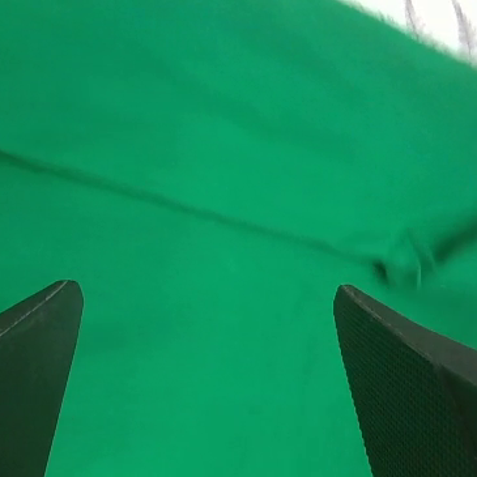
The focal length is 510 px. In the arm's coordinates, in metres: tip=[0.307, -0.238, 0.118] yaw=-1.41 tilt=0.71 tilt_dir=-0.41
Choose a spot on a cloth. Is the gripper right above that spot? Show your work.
Cloth: pixel (97, 99)
Spot straight below the gripper: (115, 213)
Gap right in the picture ≈ -0.005 m
Gap up in the picture ≈ 0.051 m
Picture right, in the arm's axes = (cos(yaw), sin(yaw)) = (cos(-1.41), sin(-1.41)) = (0.160, -0.987)
Picture up, in the arm's axes = (-sin(yaw), cos(yaw)) = (0.987, 0.160)
Move = gap right × picture right + gap up × picture up = -0.005 × (0.160, -0.987) + 0.051 × (0.987, 0.160) = (0.050, 0.013) m
New position = tip + move = (0.307, -0.238) + (0.050, 0.013) = (0.357, -0.225) m
Distance to move = √(0.050² + 0.013²) = 0.052 m
Lined up (within 0.02 m)? 0.052 ≥ 0.02, so no
